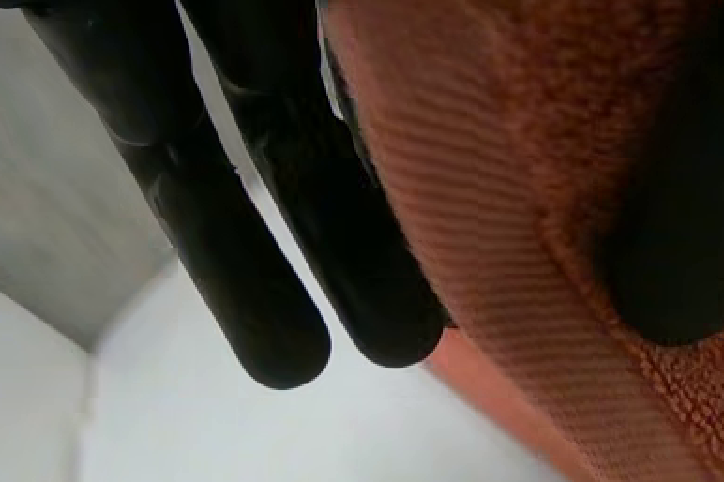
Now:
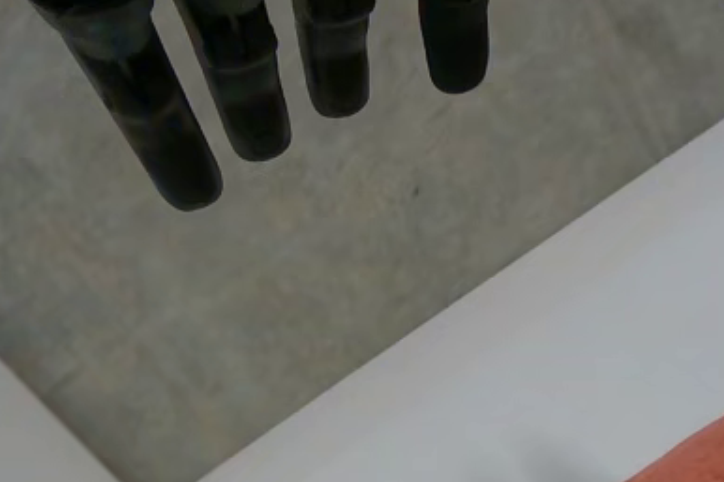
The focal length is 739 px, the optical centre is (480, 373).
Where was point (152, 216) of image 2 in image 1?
[25, 46]
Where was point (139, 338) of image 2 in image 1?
[37, 178]
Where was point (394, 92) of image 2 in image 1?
out of view
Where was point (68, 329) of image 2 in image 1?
out of view
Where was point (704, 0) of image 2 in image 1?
out of view
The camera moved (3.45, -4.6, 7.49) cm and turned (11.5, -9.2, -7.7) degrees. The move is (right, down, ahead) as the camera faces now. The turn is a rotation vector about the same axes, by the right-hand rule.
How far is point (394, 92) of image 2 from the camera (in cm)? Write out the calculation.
Same point in image 1: out of view, so can't triangulate
Depth ~ 60.4 cm
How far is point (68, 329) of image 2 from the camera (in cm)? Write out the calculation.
Same point in image 1: out of view, so can't triangulate
Depth ~ 60.4 cm
